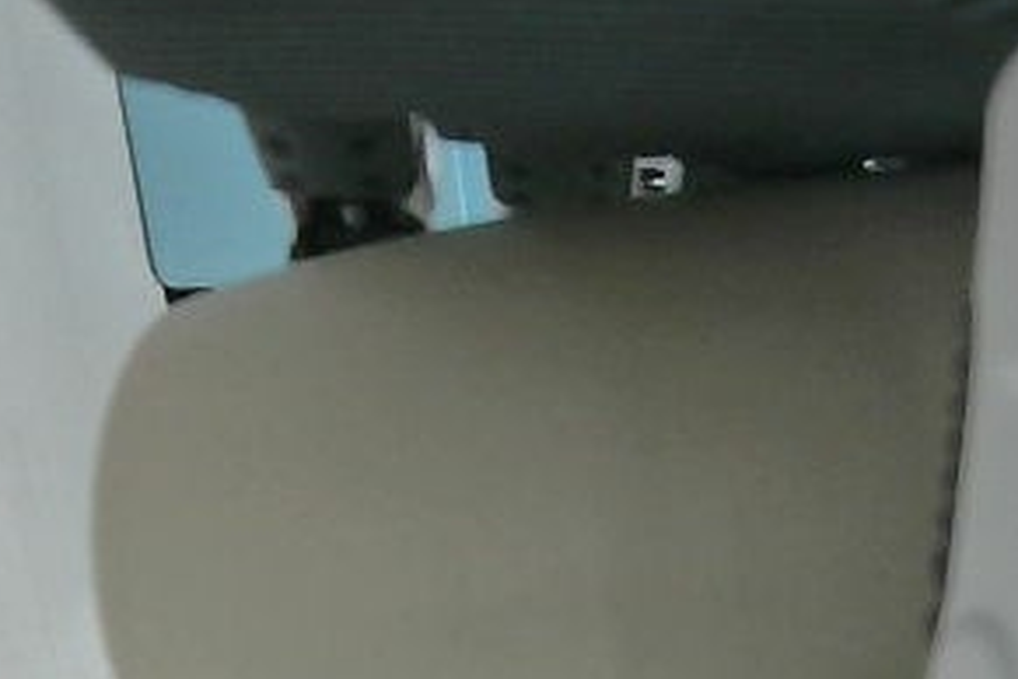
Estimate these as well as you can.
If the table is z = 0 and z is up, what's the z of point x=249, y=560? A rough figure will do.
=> Its height is 15 cm.
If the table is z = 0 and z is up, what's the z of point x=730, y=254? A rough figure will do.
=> It's 19 cm up.
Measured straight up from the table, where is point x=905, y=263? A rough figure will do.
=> It's 20 cm up.
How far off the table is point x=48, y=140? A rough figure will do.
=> It's 0 cm up.
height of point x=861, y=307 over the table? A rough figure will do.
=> Its height is 20 cm.
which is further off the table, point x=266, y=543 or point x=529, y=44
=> Point x=529, y=44 is higher.
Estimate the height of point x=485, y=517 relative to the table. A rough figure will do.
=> Its height is 17 cm.
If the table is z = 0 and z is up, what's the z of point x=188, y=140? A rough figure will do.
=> Its height is 2 cm.
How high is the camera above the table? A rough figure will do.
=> It's 19 cm up.
